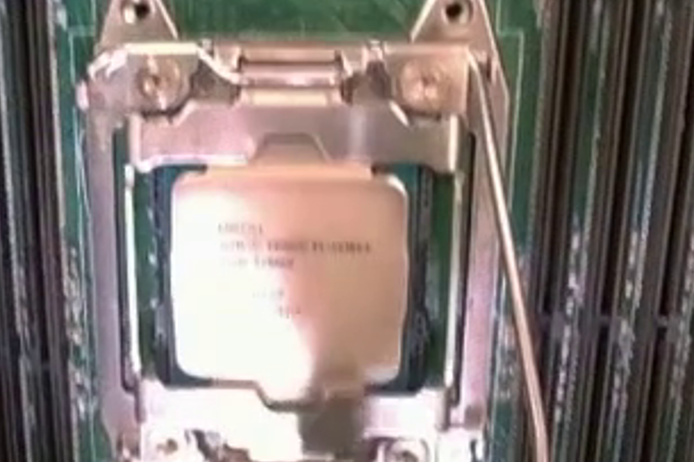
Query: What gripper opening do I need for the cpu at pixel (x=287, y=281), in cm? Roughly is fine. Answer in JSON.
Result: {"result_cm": 4}
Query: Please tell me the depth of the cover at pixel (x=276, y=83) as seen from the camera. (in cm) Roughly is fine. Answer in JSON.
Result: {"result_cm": 15}
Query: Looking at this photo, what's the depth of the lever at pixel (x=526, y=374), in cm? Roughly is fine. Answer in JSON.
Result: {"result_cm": 17}
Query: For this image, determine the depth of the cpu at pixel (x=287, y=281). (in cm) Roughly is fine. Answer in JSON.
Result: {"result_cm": 16}
